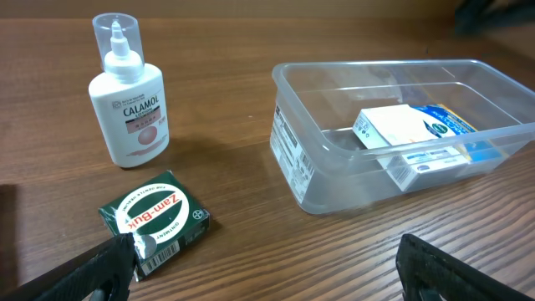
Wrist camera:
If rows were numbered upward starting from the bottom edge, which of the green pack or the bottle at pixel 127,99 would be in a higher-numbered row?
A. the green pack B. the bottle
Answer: B.
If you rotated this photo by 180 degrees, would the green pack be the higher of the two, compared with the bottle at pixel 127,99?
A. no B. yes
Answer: B.
